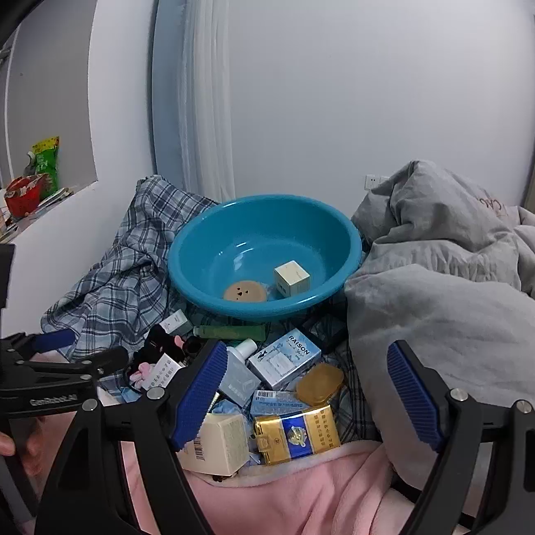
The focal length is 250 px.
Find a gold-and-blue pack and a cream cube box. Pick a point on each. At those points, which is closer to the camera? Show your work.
Gold-and-blue pack: at (296, 433), depth ~ 22.9 cm
Cream cube box: at (291, 278), depth ~ 42.0 cm
Comparison: 22.9 < 42.0
Answer: gold-and-blue pack
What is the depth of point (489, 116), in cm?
101.4
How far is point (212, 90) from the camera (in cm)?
72.0
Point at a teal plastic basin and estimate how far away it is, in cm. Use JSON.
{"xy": [261, 255], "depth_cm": 54.7}
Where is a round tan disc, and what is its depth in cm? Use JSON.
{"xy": [245, 292], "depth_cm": 44.2}
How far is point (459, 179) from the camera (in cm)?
38.6
